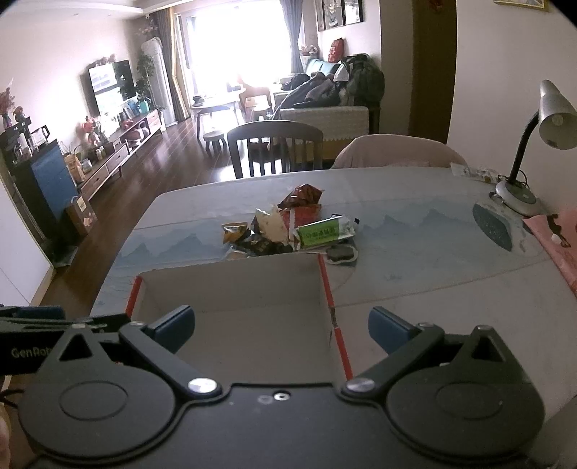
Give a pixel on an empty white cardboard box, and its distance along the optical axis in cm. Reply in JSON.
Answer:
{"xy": [323, 285], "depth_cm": 32.8}

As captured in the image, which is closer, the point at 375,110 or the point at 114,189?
the point at 375,110

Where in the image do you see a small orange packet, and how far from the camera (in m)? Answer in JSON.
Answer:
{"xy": [234, 232], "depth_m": 0.545}

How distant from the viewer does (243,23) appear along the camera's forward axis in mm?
3304

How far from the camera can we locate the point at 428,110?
1859 millimetres

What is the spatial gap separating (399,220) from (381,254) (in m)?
0.125

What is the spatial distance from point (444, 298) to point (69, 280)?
2.202m

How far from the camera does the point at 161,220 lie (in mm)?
643

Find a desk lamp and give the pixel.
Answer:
(548, 119)

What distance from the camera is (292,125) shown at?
106.0 centimetres

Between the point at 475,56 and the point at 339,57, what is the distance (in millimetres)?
2308

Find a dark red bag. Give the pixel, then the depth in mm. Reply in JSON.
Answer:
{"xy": [302, 193], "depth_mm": 571}

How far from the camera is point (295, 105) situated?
1882mm

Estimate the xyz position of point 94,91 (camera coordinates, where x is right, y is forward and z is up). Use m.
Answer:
(-2.387, 2.322, 1.975)

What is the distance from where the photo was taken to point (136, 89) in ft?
10.792

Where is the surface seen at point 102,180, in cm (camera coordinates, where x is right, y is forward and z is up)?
(-191.4, 230.7, 71.3)

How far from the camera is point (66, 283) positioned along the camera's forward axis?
4.963ft

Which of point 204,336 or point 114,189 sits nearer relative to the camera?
point 204,336

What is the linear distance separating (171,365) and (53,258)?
2397 mm

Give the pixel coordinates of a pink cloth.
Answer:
[555,241]

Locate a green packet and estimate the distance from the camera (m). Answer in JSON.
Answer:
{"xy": [322, 232], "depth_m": 0.502}

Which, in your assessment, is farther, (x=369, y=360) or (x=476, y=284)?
(x=476, y=284)

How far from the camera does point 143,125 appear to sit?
10.780ft
